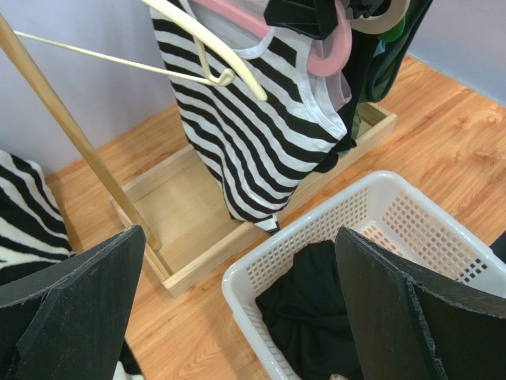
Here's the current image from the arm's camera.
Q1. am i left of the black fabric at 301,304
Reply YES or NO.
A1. YES.

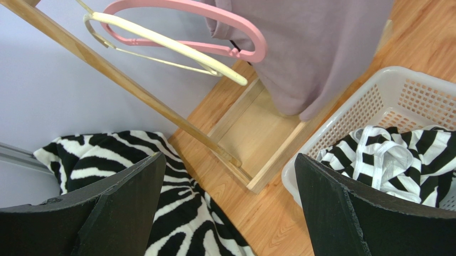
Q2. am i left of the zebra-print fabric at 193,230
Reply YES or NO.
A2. NO.

